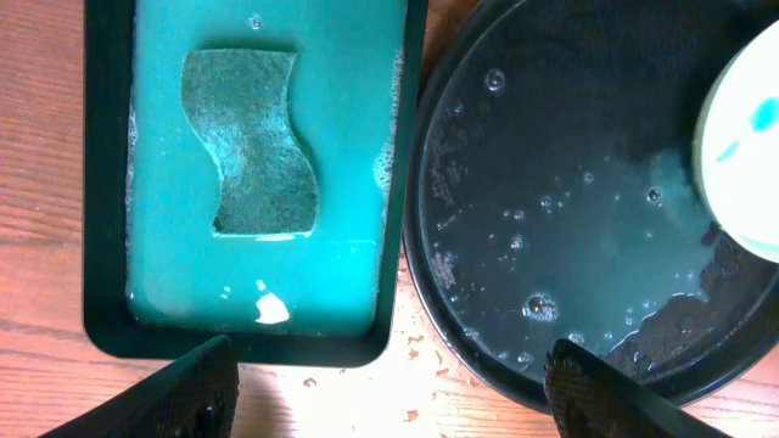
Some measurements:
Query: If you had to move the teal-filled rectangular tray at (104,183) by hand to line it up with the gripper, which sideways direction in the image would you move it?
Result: right
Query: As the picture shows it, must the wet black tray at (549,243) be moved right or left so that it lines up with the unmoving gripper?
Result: left
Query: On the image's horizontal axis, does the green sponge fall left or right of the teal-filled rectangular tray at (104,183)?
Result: right
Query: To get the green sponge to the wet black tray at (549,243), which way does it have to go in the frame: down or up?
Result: down
